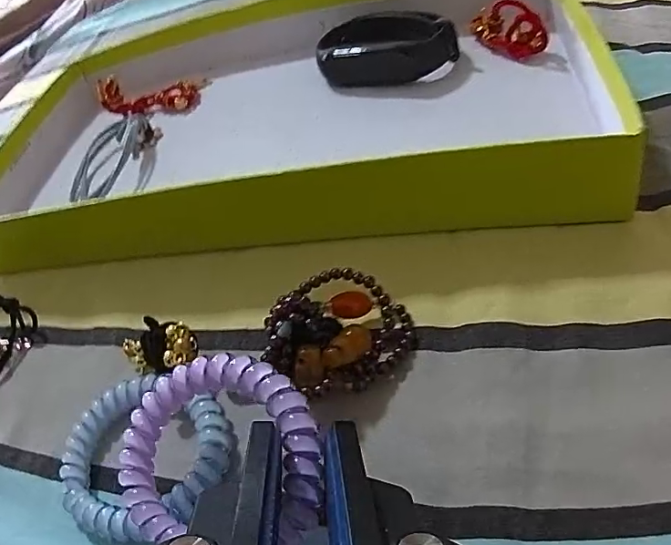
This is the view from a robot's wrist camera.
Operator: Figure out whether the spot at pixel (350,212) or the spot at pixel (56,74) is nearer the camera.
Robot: the spot at pixel (350,212)
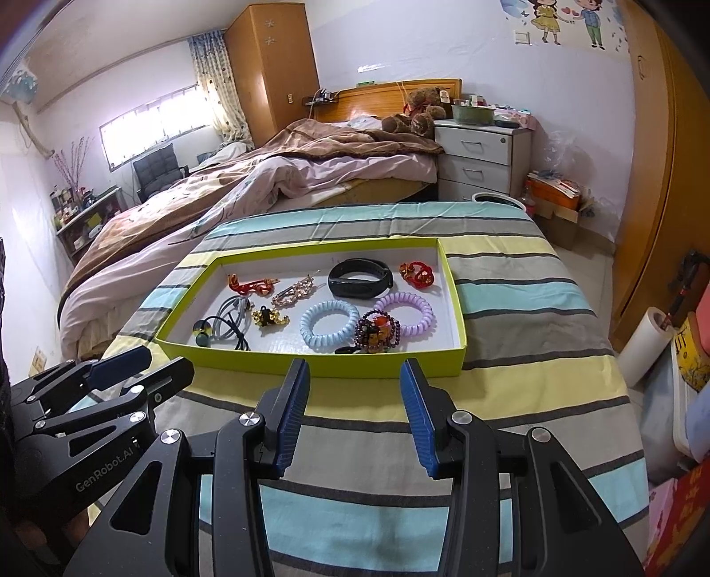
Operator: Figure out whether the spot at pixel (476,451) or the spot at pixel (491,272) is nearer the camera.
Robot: the spot at pixel (476,451)
